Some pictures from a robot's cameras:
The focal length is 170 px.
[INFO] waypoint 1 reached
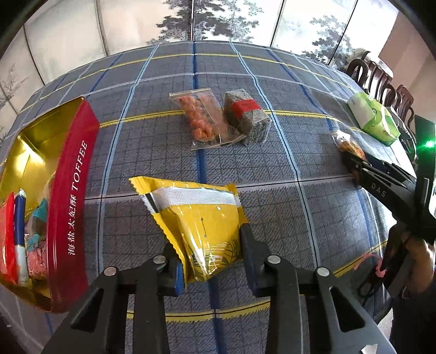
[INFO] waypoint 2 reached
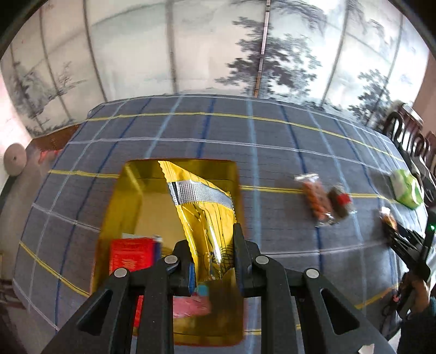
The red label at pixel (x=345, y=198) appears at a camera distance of 0.222m.
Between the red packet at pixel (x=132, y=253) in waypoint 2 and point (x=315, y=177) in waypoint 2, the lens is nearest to the red packet at pixel (x=132, y=253) in waypoint 2.
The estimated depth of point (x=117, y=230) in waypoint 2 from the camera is 0.208m.
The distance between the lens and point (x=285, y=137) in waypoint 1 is 0.195m.
